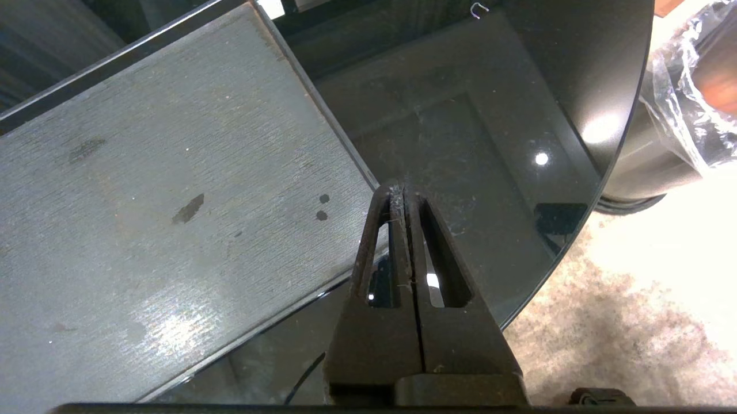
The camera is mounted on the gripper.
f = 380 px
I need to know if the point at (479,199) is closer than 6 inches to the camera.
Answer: no
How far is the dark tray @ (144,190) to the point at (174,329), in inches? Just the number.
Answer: 4.0
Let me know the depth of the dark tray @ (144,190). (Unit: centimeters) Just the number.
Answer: 26.8
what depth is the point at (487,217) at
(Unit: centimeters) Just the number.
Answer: 26.6
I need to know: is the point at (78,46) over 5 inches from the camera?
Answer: yes
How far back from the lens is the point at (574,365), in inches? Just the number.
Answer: 25.9
